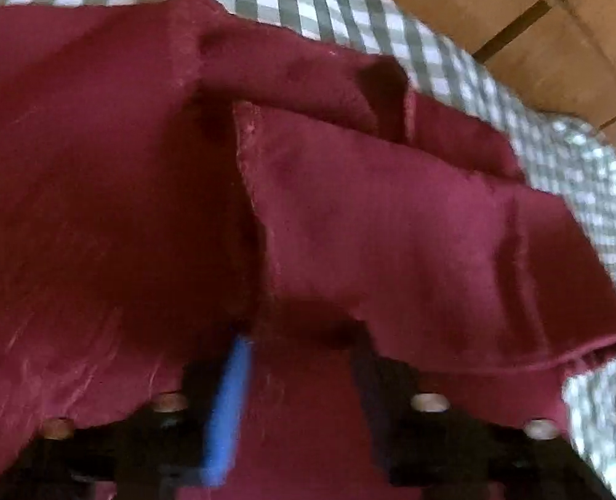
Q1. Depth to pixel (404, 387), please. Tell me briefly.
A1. Around 9.3 centimetres.

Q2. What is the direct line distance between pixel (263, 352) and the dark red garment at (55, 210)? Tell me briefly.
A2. About 8.9 centimetres.

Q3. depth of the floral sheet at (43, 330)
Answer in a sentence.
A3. I can't tell, because I don't see any floral sheet.

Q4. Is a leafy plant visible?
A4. no

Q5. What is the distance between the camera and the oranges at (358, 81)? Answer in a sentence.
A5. This photo doesn't show any oranges.

